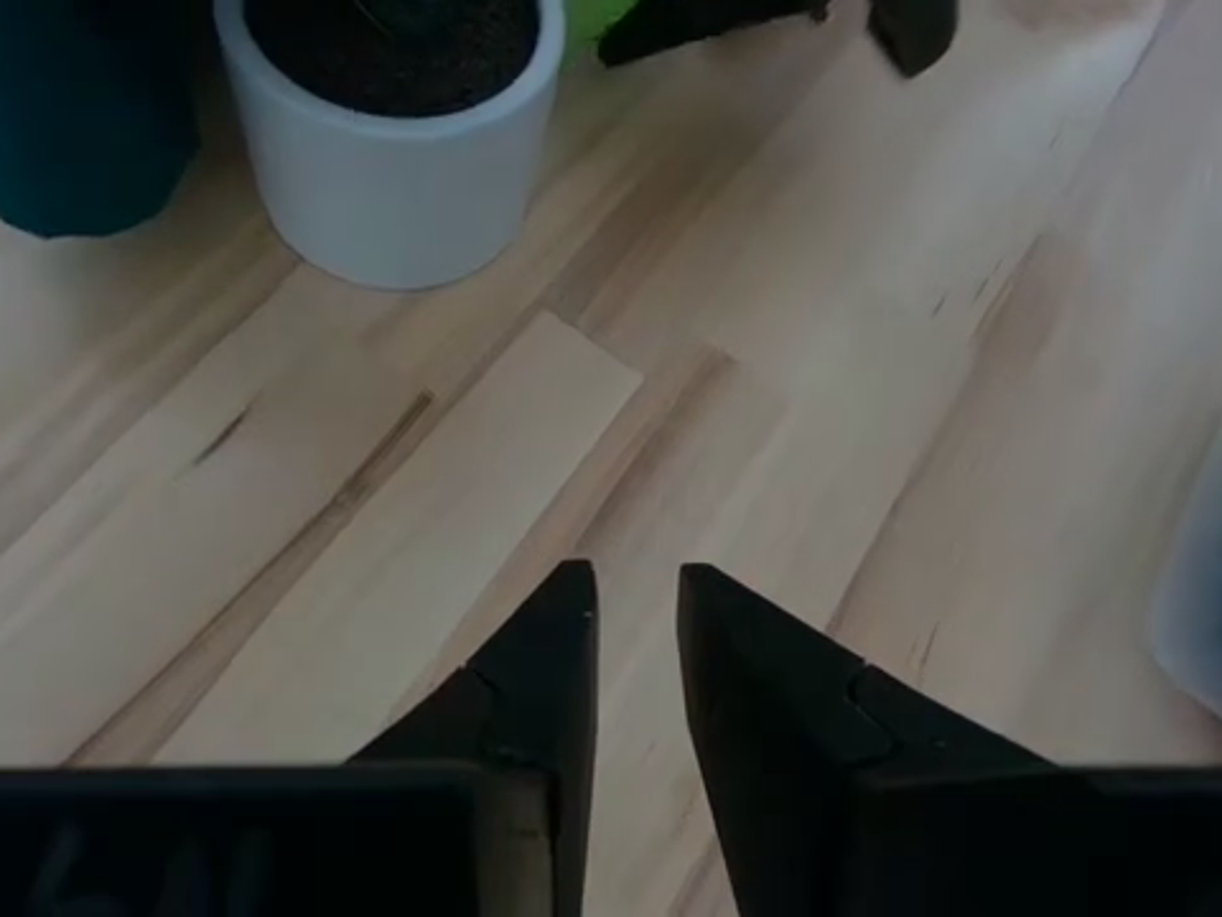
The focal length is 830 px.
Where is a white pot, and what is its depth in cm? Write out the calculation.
Pixel: (395, 192)
Endpoints: (248, 145), (540, 145)
Apparent size = 540 − 248 = 292 px
Actual size ≈ 8.5 cm
Depth = focal length × actual size ÷ apparent size = 830 × 8.5 ÷ 292 = 24.2 cm
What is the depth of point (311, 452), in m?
0.25
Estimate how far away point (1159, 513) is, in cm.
29.3
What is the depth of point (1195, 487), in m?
0.30
